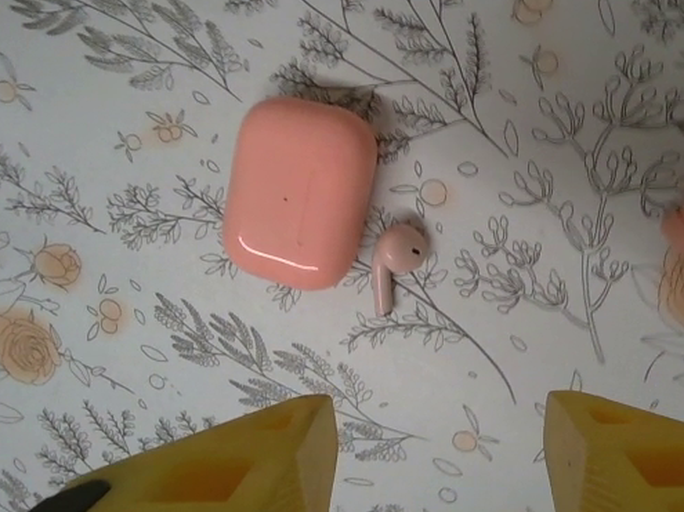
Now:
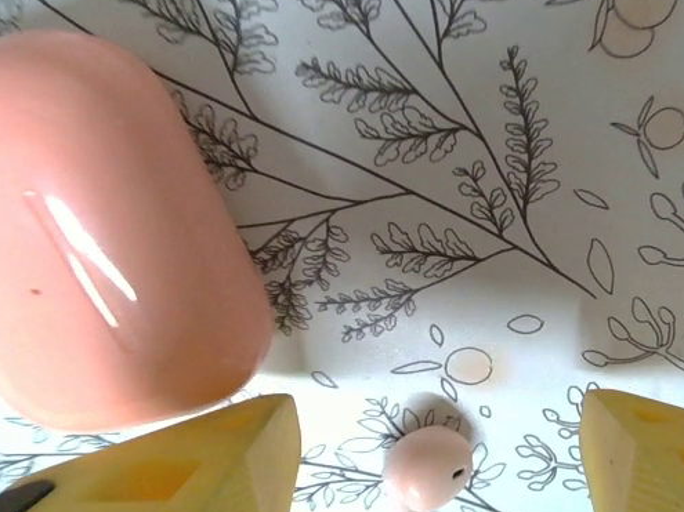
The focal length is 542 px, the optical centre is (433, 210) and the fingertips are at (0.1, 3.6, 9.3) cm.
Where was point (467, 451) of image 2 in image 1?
[425, 249]
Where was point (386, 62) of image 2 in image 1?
[414, 13]
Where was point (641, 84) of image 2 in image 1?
[535, 38]
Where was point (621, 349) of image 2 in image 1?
[521, 195]
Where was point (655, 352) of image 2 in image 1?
[541, 200]
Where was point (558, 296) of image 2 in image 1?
[487, 153]
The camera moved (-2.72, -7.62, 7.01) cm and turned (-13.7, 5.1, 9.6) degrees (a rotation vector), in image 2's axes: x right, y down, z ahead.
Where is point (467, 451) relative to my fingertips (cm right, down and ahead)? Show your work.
In image 1: (425, 249)
Lens distortion: small
Without the rotation = (425, 249) rotated by (13.7, -5.1, -9.6) degrees = (372, 124)
Parallax in y = 124 − 451 = -327 px
Pixels from centre = 124 − 210 = -86 px
Depth = (focal length × move down − pixels from centre × move ahead) / parallax = (542 × (-7.62) − (-86) × 7.01) / (-327) = (-4130.04 − (-602.86)) / (-327) = -3527.18 / (-327) = 10.8 cm
Right of the camera = (x − centre x) × depth / focal length = (467 − 433) × 10.8 / 542 = 0.7 cm
Down from the camera = (y − centre y) × depth / focal length = (451 − 210) × 10.8 / 542 = 4.8 cm
Offset = (right, down, depth) − fingertips = (0.7, 4.8, 10.8) − (0.1, 3.6, 9.3) = (0.6, 1.2, 1.5) cm
Between the fingers? maybe
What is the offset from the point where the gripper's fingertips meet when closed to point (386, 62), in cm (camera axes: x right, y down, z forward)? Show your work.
In image 1: (414, 13)
Lens distortion: small
Without the rotation = (414, 13) rotated by (13.7, -5.1, -9.6) degrees = (311, -142)
Parallax in y = -142 − 62 = -204 px
Pixels from centre = -142 − 210 = -352 px
Depth = (focal length × move down − pixels from centre × move ahead) / parallax = (542 × (-7.62) − (-352) × 7.01) / (-204) = (-4130.04 − (-2467.52)) / (-204) = -1662.52 / (-204) = 8.1 cm
Right of the camera = (x − centre x) × depth / focal length = (386 − 433) × 8.1 / 542 = -0.7 cm
Down from the camera = (y − centre y) × depth / focal length = (62 − 210) × 8.1 / 542 = -2.2 cm
Offset = (right, down, depth) − fingertips = (-0.7, -2.2, 8.1) − (0.1, 3.6, 9.3) = (-0.8, -5.8, -1.2) cm
Between the fingers? no
